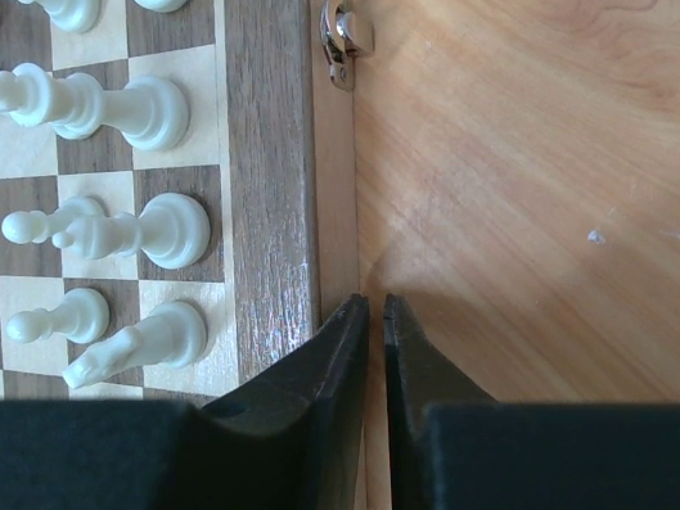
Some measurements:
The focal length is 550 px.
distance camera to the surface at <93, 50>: 17 cm
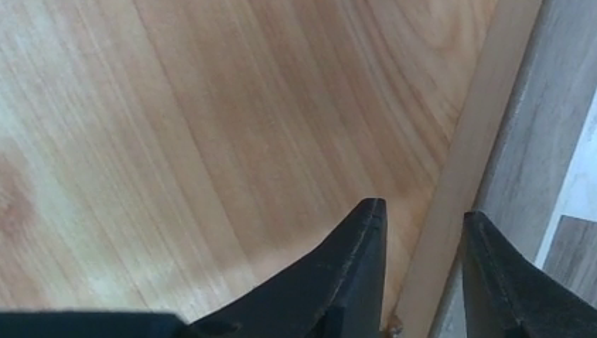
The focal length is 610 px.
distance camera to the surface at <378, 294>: 13 cm
